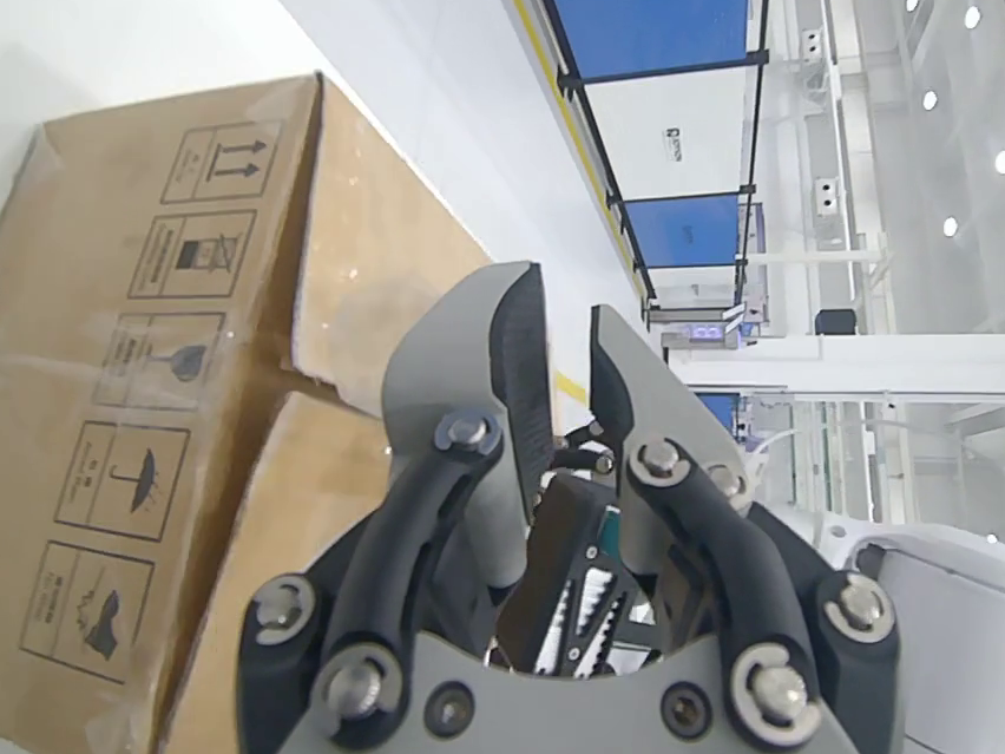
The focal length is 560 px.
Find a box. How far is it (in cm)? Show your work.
Location: (96, 398)
Edge pixels: (11, 741), (318, 77)
Size in pixels = √((318 − 11)² + (741 − 77)²) = 732 px
True size ≈ 23.0 cm
Distance = focal length × true size ÷ size in pixels = 560 × 23.0 ÷ 732 = 17.6 cm
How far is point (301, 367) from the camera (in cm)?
18.3
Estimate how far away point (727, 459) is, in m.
0.093
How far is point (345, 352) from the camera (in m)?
0.203
